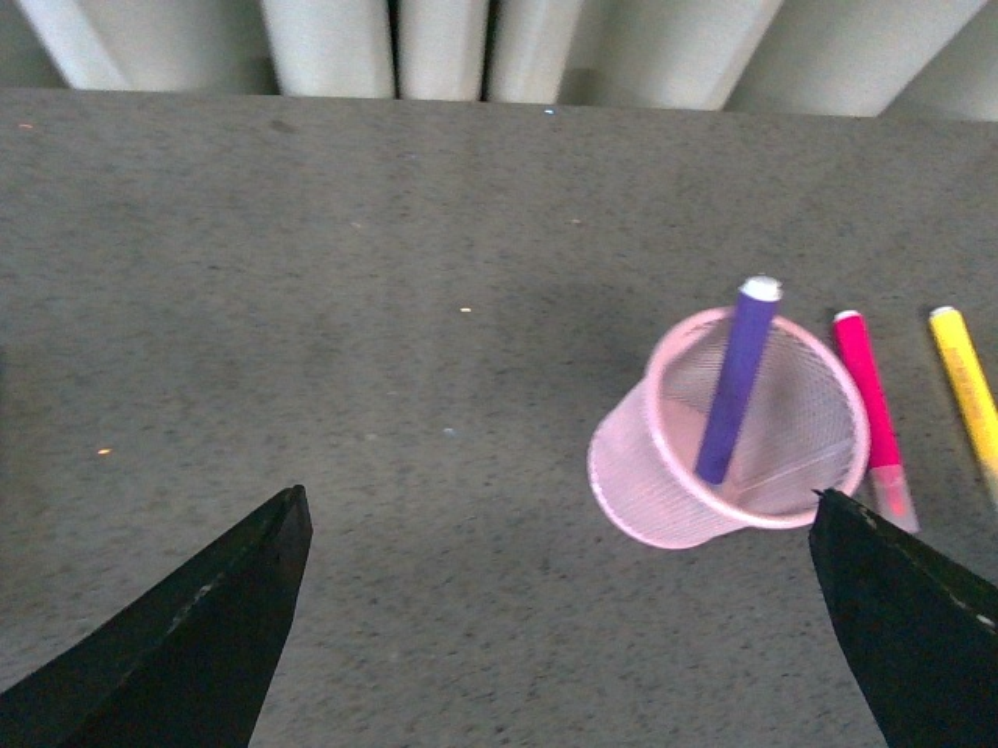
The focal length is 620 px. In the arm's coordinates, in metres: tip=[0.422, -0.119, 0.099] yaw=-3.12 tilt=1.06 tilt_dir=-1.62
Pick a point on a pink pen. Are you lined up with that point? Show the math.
Pink pen: at (895, 507)
Going straight down, the gripper lands at: (450, 658)
Gap right in the picture ≈ 0.229 m
Gap up in the picture ≈ 0.076 m
Picture right, in the arm's axes = (cos(yaw), sin(yaw)) = (cos(-3.12), sin(-3.12)) = (-1.000, -0.022)
Picture up, in the arm's axes = (-sin(yaw), cos(yaw)) = (0.022, -1.000)
Move = gap right × picture right + gap up × picture up = 0.229 × (-1.000, -0.022) + 0.076 × (0.022, -1.000) = (-0.227, -0.081) m
New position = tip + move = (0.422, -0.119) + (-0.227, -0.081) = (0.195, -0.200) m
Distance to move = √((-0.227)² + (-0.081)²) = 0.241 m
Lined up (within 0.02 m)? 0.241 ≥ 0.02, so no
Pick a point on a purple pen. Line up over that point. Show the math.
Purple pen: at (760, 292)
Going straight down, the gripper lands at: (450, 658)
Gap right in the picture ≈ 0.097 m
Gap up in the picture ≈ 0.112 m
Picture right, in the arm's axes = (cos(yaw), sin(yaw)) = (cos(-3.12), sin(-3.12)) = (-1.000, -0.022)
Picture up, in the arm's axes = (-sin(yaw), cos(yaw)) = (0.022, -1.000)
Move = gap right × picture right + gap up × picture up = 0.097 × (-1.000, -0.022) + 0.112 × (0.022, -1.000) = (-0.095, -0.114) m
New position = tip + move = (0.422, -0.119) + (-0.095, -0.114) = (0.327, -0.233) m
Distance to move = √((-0.095)² + (-0.114)²) = 0.148 m
Lined up already (within 0.02 m)? 0.148 ≥ 0.02, so no
